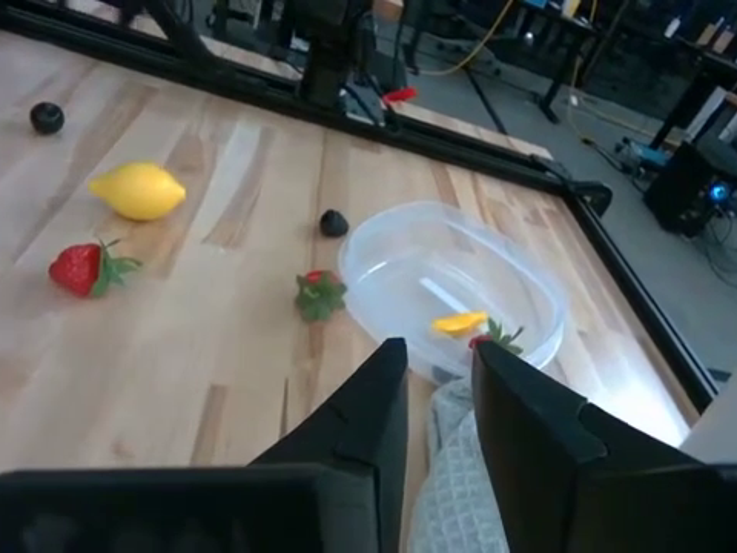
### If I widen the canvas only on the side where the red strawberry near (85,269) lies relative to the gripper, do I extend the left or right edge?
left

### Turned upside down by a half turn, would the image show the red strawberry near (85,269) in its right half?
yes

